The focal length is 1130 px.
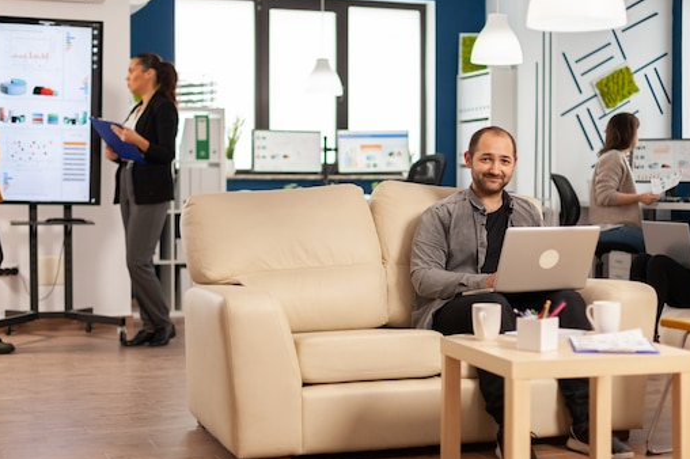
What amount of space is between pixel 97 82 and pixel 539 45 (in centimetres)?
370

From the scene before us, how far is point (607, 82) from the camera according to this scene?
873cm

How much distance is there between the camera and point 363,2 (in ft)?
32.2

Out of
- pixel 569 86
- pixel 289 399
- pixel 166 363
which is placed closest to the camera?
pixel 289 399

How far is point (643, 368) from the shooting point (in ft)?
9.08

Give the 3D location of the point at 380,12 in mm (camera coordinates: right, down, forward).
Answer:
(316, -1900, 9914)

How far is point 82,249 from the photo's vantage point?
6.91 metres

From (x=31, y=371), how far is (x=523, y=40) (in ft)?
16.3

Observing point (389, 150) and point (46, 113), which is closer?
point (46, 113)

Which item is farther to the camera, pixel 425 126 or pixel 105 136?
pixel 425 126

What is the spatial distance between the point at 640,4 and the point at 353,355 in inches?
242

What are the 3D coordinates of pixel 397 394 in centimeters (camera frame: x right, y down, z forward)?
(16, 52, 354)

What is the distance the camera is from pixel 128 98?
23.0 ft

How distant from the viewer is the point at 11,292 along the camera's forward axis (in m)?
6.82

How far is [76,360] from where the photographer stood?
18.6 feet

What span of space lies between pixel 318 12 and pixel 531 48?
1981 mm

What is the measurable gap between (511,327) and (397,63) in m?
6.74

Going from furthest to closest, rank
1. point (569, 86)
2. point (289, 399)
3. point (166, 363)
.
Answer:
point (569, 86), point (166, 363), point (289, 399)

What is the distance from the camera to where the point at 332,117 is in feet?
32.3

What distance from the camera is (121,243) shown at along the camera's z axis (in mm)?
6979

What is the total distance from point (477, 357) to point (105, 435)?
1.58m

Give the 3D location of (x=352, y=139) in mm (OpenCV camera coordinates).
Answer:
(62, -751, 9413)

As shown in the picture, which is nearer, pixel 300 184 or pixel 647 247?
pixel 647 247
